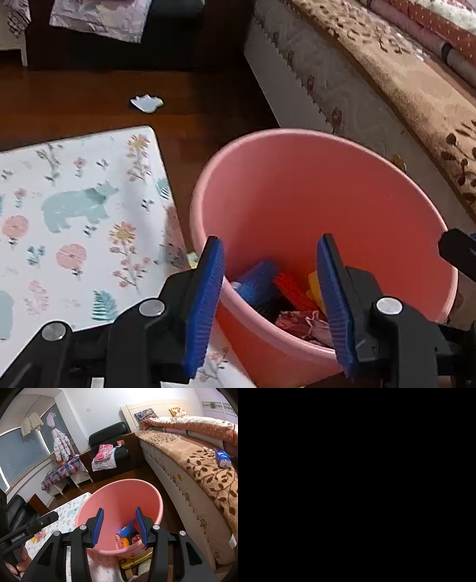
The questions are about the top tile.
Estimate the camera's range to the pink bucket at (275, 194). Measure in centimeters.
~34.4 centimeters
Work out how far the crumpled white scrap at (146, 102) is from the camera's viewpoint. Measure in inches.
~44.5 inches
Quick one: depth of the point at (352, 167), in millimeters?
~321 millimeters
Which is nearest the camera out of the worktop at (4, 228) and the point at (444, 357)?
the point at (444, 357)
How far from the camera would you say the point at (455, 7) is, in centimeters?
~61.6 centimeters
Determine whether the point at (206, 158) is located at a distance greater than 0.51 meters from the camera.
yes
